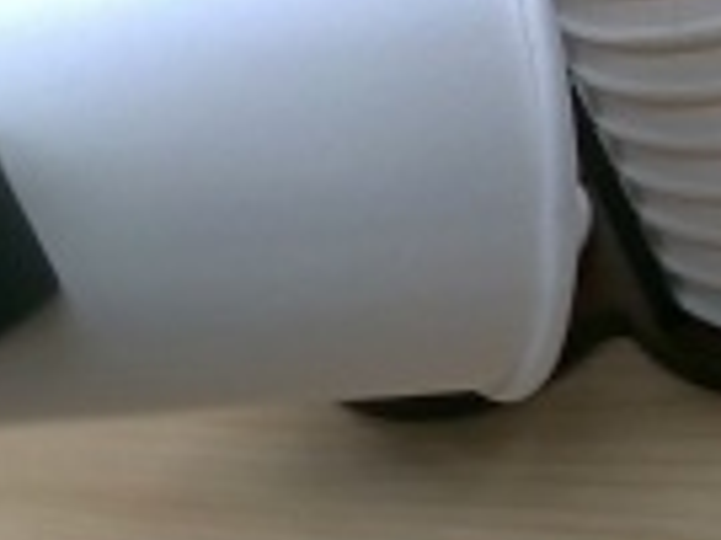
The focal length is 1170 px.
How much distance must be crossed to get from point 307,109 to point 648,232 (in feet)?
0.56

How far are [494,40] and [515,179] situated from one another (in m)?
0.02

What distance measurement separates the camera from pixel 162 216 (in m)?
0.13

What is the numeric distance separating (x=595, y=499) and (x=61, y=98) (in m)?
0.19

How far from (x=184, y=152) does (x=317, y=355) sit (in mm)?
33

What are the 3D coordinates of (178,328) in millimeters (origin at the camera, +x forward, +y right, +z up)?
(143, -22, -7)

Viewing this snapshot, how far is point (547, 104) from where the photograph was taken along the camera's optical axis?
132 mm

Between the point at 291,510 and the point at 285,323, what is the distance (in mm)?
192

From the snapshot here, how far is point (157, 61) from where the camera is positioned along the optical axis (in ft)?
0.43

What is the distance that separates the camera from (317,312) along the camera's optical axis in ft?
0.47

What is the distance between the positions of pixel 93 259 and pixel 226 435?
0.767 ft

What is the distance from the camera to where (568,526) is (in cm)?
28.0

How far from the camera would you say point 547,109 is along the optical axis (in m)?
0.13

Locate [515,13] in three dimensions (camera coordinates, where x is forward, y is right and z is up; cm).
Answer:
(13.1, 1.8, 2.9)

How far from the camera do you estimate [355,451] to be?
1.090 feet

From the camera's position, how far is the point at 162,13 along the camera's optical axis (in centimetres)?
13.2

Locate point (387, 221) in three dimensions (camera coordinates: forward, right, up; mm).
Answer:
(136, 3, 6)

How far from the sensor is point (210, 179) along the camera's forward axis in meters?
0.13
